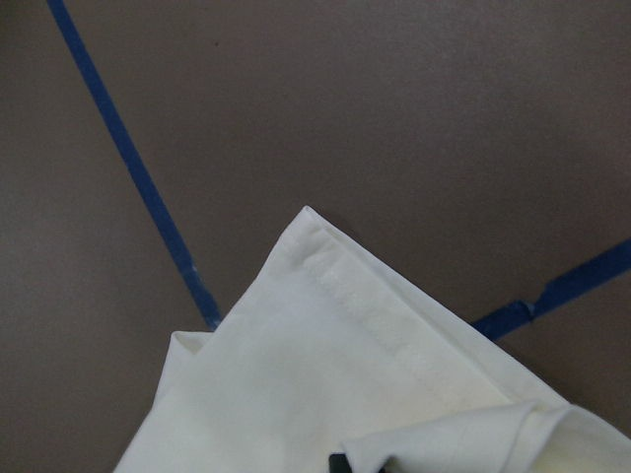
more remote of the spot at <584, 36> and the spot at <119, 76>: the spot at <119, 76>
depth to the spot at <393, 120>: 207 mm
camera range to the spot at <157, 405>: 226 mm
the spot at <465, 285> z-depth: 191 mm
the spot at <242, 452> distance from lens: 207 mm
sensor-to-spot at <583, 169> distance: 180 mm
